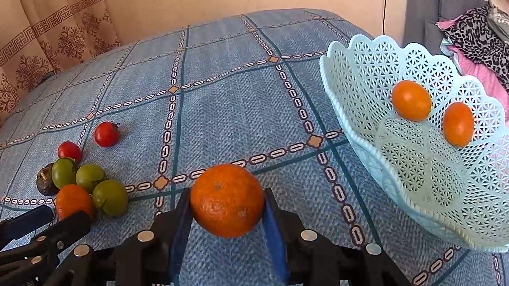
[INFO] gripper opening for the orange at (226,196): 3.7 centimeters.
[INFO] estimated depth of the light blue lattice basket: 16.3 centimeters.
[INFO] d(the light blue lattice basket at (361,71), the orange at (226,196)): 16.3 centimeters.
